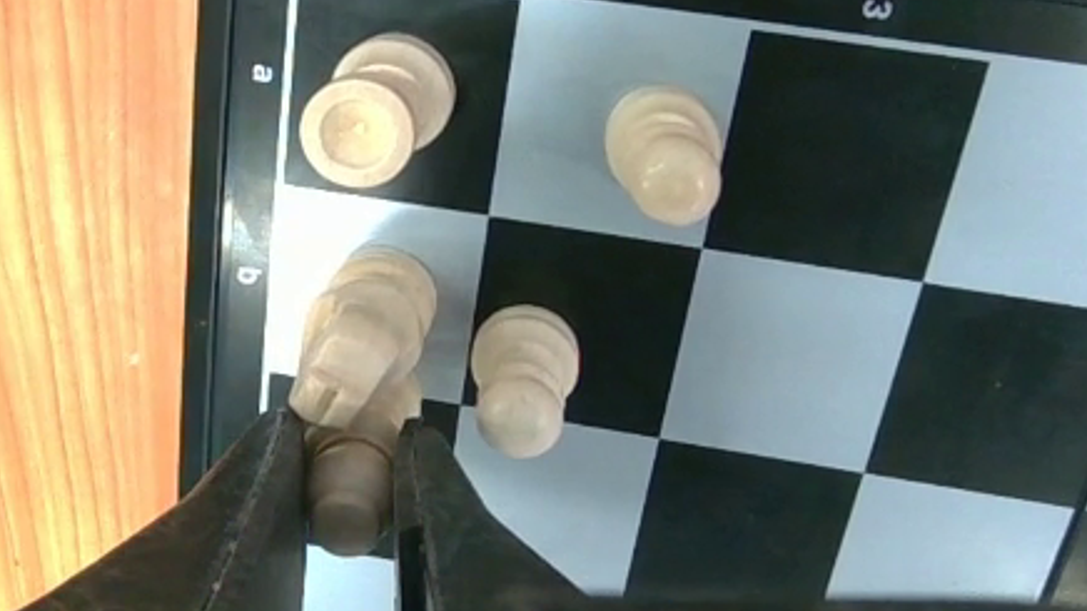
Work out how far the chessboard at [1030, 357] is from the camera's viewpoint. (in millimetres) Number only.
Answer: 154
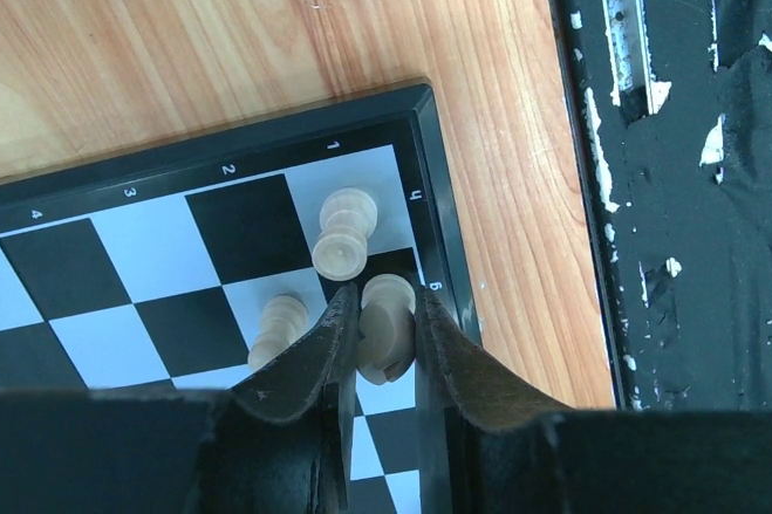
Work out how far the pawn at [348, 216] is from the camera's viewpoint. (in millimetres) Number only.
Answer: 139
